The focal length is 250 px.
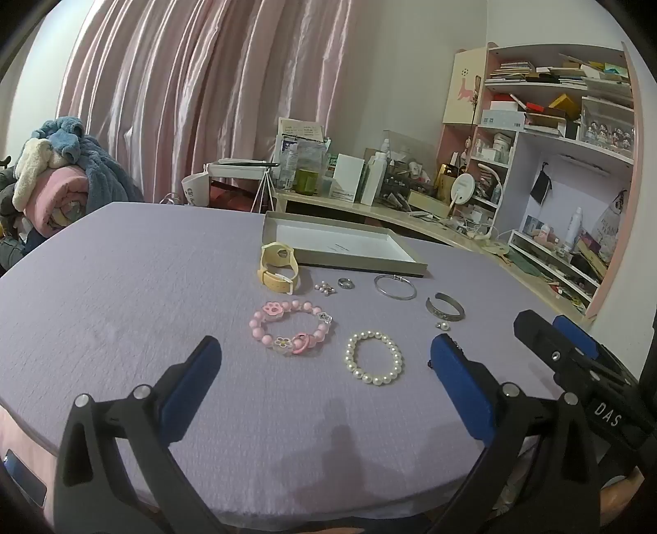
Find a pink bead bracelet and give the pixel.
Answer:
(293, 327)

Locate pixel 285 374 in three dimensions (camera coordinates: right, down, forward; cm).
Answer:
(-3.7, 9.3, 20.5)

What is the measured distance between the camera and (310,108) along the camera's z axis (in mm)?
1088

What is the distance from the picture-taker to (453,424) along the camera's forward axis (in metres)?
0.18

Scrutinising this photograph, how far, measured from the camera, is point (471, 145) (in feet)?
3.46

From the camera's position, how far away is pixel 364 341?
268mm

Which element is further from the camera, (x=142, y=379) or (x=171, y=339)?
(x=171, y=339)

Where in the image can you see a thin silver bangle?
(395,286)

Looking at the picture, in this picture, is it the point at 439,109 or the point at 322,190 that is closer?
the point at 322,190

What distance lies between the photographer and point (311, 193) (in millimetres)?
948

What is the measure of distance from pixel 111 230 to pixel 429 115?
1.58 m

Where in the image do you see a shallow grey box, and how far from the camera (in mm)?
(404, 251), 528 mm

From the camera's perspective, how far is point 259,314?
0.26 meters

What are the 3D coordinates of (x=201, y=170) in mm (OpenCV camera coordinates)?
(-605, -472, 1044)

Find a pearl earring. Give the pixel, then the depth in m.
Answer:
[443,326], 0.312 m

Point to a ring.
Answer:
(345,283)

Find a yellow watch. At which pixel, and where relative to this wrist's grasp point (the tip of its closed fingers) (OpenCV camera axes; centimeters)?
(279, 267), offset (-7.3, -3.6, 24.6)

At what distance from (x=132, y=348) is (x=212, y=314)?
0.10m

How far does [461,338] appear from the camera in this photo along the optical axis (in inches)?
11.91

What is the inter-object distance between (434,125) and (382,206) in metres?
0.71

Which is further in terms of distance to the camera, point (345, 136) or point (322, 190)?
point (345, 136)

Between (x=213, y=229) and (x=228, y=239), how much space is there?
0.192 ft

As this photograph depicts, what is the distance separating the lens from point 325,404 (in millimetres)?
185
